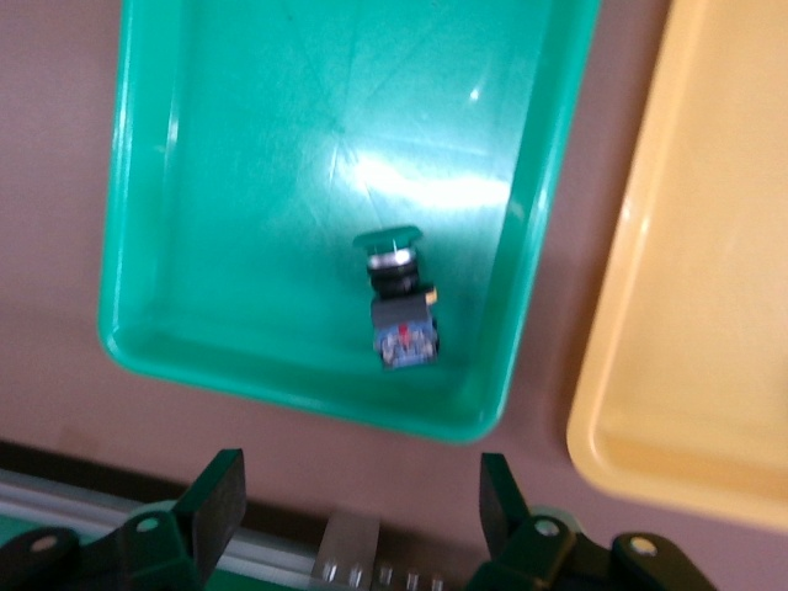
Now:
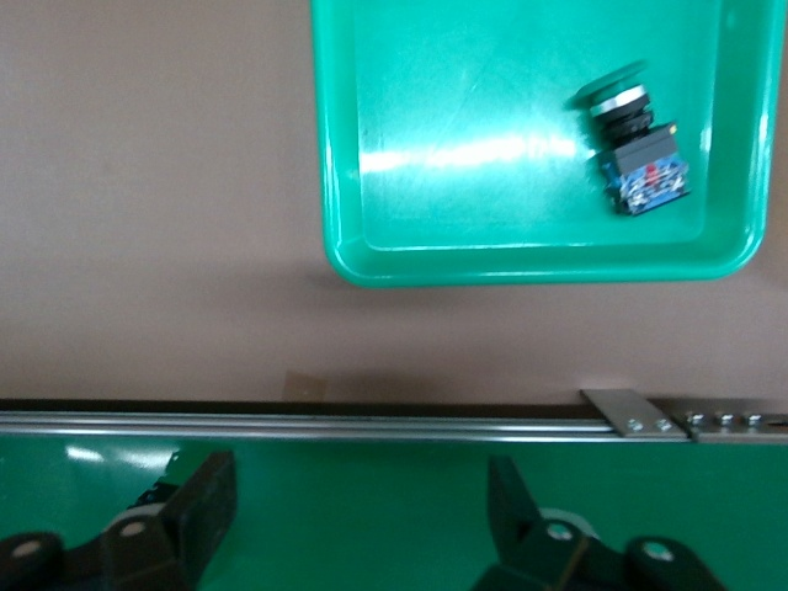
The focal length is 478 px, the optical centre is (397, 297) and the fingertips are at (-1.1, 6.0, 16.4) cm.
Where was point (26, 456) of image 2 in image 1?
out of view
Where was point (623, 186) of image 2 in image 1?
[378, 338]
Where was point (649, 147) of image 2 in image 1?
[405, 309]
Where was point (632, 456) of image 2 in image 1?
out of view
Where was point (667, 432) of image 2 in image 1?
[355, 588]
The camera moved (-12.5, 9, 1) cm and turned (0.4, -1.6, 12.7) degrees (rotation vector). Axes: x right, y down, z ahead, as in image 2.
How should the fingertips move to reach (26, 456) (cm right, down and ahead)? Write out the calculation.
Same point in image 1: out of view, so can't triangulate
Estimated depth ≈ 28.0 cm
Right of the camera ≈ -22.0 cm
Down from the camera ≈ 9.4 cm
Offset = (right, down, depth) - fingertips = (-22.0, 9.4, 28.0) - (-1.1, 6.0, 16.4) = (-20.9, 3.4, 11.6) cm
Between the fingers? no
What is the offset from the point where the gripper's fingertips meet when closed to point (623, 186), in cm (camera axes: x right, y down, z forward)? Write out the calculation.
Same point in image 1: (378, 338)
Lens distortion: small
Without the rotation = (378, 338) rotated by (-0.4, 1.6, -12.7) degrees = (401, 343)
Disparity in x = 401 - 623 = -222 px
Pixels from centre = 401 - 397 = 4 px
Depth = (focal length · move right - pixels from centre · move ahead) / disparity = (478 · (-12.5) - 4 · 1) / (-222) = (-5975 - 4) / (-222) = -5979 / (-222) = 26.9 cm
Right of the camera = (x - centre x) · depth / focal length = (623 - 397) · 26.9 / 478 = 12.7 cm
Down from the camera = (y - centre y) · depth / focal length = (186 - 297) · 26.9 / 478 = -6.2 cm
Offset = (right, down, depth) - fingertips = (12.7, -6.2, 26.9) - (-1.1, 6.0, 16.4) = (13.8, -12.2, 10.5) cm
Between the fingers? no
